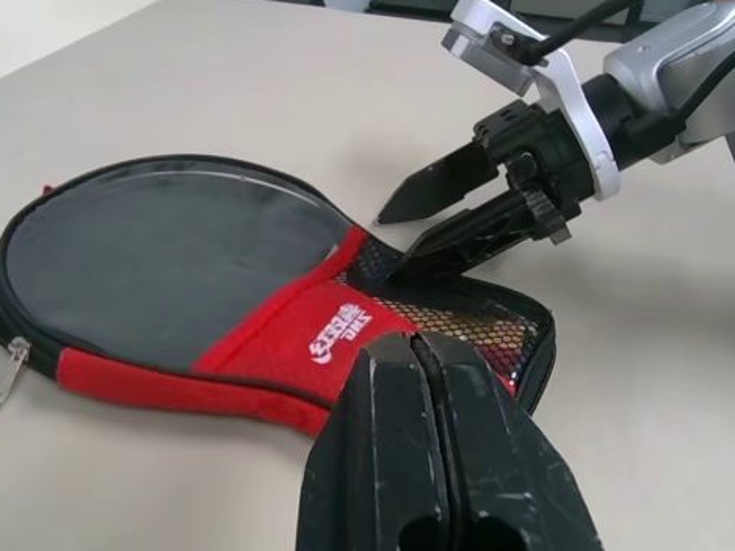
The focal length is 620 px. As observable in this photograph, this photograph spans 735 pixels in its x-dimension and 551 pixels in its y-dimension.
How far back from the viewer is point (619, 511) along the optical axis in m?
0.225

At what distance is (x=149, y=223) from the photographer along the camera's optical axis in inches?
12.71

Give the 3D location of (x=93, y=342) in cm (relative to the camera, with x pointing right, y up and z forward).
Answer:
(-11.5, -2.8, 25.4)

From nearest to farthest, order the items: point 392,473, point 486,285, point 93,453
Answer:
point 392,473 < point 93,453 < point 486,285

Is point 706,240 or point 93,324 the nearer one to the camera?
point 93,324

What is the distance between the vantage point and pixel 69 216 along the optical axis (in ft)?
1.050

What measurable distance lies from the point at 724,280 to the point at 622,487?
0.529ft

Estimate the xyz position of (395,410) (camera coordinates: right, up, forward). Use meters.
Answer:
(0.003, -0.015, 0.069)

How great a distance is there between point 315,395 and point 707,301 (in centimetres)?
21.6

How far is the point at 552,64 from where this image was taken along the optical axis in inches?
10.54

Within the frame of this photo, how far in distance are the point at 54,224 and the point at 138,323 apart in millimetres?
90

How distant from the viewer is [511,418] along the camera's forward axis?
0.232 feet

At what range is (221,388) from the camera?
240 millimetres

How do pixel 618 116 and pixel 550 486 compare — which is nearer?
pixel 550 486

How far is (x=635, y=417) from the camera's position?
259 millimetres

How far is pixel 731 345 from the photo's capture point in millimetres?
297

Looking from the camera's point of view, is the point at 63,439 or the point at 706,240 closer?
the point at 63,439

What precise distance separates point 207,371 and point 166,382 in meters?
0.016

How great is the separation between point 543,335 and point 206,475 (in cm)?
15.8

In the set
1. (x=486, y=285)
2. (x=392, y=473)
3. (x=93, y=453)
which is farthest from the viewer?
(x=486, y=285)

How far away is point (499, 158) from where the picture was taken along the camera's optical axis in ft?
0.936

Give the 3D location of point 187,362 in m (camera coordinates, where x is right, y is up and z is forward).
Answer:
(-0.073, -0.036, 0.249)

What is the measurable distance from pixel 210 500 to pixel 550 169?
0.638 feet
